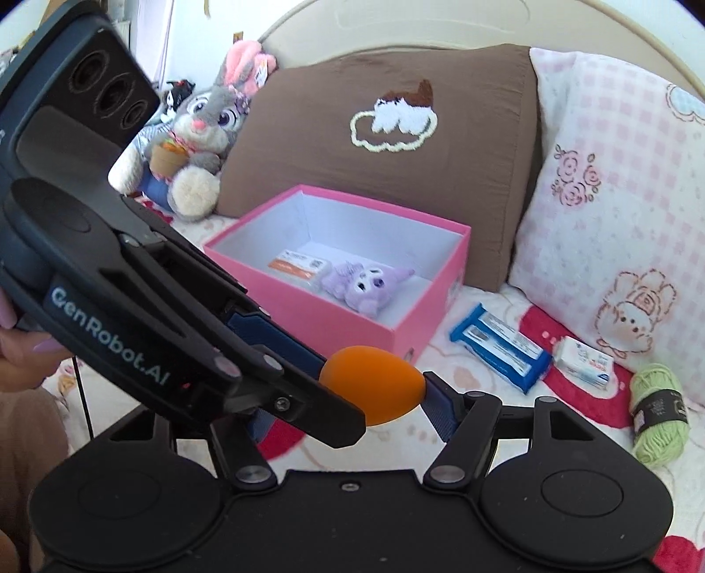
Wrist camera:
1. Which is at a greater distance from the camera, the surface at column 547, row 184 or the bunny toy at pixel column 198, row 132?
the bunny toy at pixel column 198, row 132
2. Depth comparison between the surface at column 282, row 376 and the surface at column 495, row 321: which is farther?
the surface at column 495, row 321
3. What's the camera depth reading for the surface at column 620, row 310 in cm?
31.5 cm
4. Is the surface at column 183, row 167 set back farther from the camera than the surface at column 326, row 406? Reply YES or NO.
YES
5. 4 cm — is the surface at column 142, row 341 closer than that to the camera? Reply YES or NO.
NO
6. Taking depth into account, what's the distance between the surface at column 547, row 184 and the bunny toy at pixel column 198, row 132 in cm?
70.9 cm
